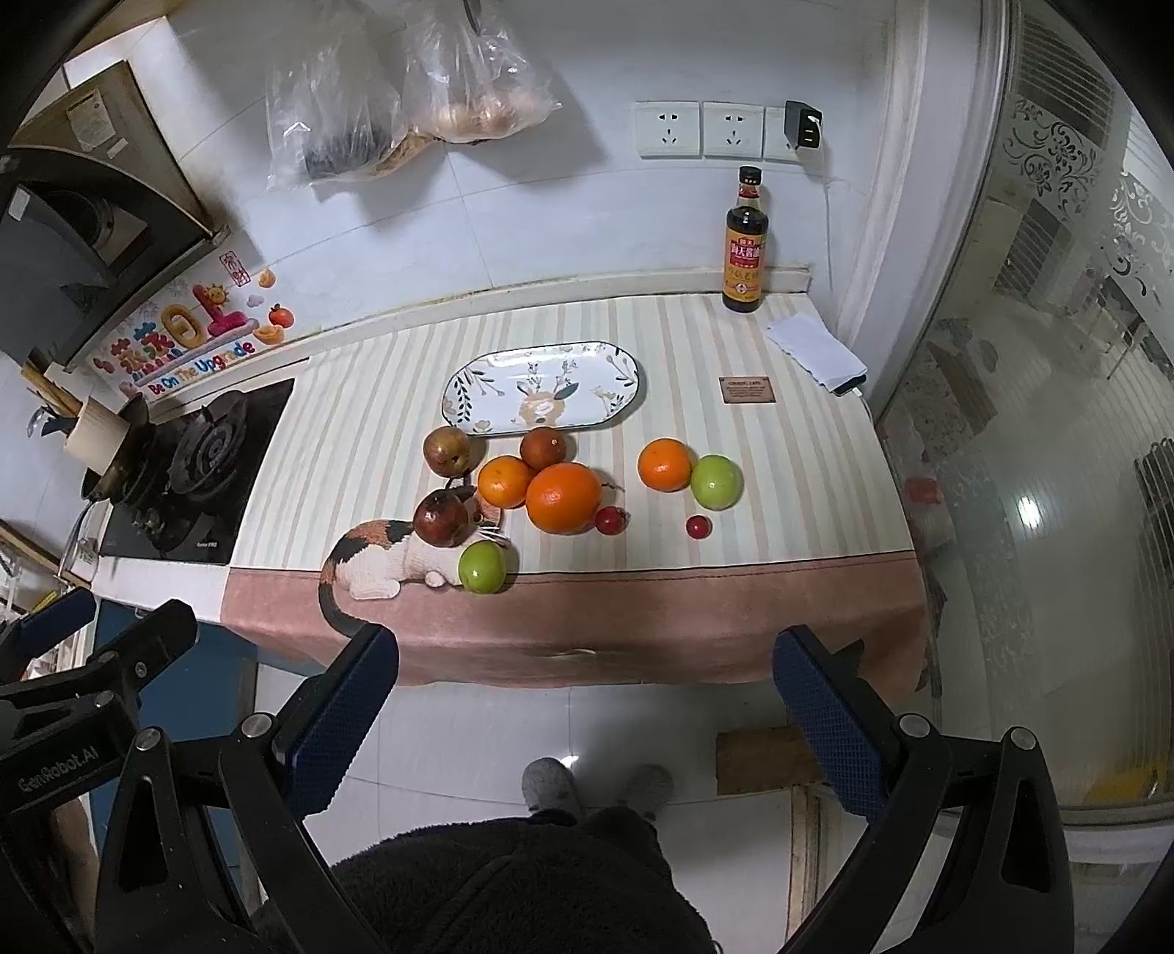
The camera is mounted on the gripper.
Question: Can you estimate how wide the green fruit located at x=715, y=481 actually is?
[A] 59 mm
[B] 118 mm
Answer: A

Question: Tell me the distance from the viewpoint to the oval plate located at x=548, y=385.
[A] 634 mm
[B] 427 mm
[C] 941 mm
[D] 287 mm
Answer: A

Question: Depth to the green fruit located at x=715, y=481, please.
[A] 484 mm
[B] 828 mm
Answer: A

Question: What is the Euclidean distance between the green fruit located at x=715, y=481 and the oval plate located at x=548, y=385?
[A] 1028 mm
[B] 284 mm
[C] 541 mm
Answer: B

